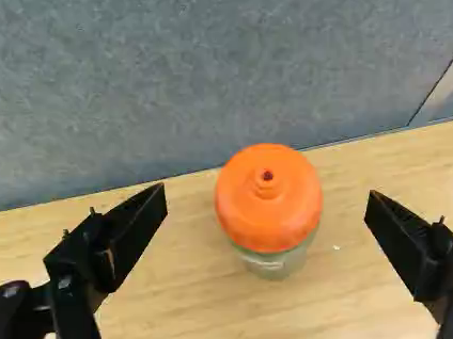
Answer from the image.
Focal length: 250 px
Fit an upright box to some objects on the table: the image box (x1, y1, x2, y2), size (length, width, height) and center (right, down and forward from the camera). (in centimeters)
orange-capped bottle: [215, 144, 323, 279], [6.8, 6.4, 21.7], [4.2, 5.9, 24.2] cm

